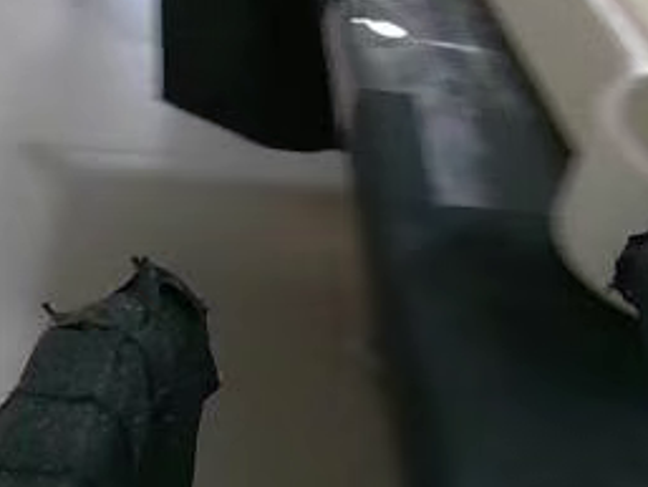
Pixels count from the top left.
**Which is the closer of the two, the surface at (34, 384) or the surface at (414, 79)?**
surface at (34, 384)

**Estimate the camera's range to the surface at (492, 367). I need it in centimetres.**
21.6

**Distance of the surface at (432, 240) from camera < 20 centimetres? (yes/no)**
No.

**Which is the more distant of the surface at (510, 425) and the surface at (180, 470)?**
surface at (510, 425)

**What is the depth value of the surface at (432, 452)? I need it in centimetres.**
20.2

